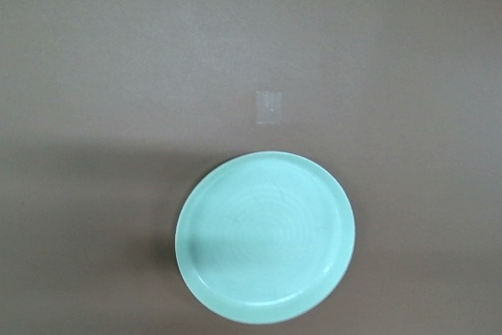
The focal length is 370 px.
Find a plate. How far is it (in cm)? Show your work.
Pixel: (266, 227)
Edges: (175, 237), (354, 237)
Size in the image = 354 − 175 = 179 px
True size ≈ 18.6 cm
Distance = focal length × true size / size in the image = 370 × 18.6 / 179 = 38.4 cm
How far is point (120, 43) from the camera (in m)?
0.322
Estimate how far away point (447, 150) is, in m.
0.387
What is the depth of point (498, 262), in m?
0.434
